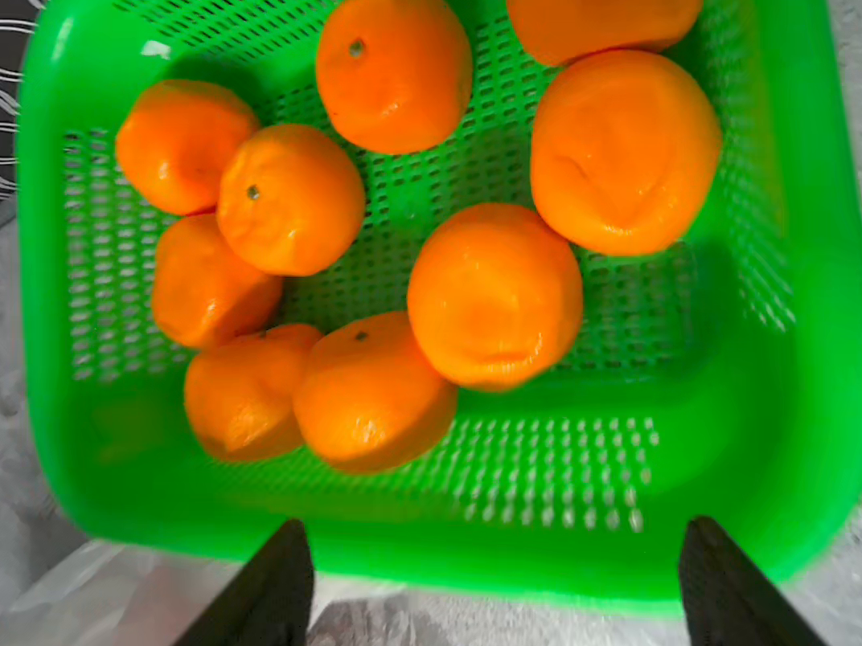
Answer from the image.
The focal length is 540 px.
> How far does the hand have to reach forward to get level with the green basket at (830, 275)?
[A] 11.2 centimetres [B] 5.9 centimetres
B
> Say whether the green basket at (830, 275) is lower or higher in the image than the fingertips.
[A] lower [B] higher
B
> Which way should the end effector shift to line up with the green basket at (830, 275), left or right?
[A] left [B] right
B
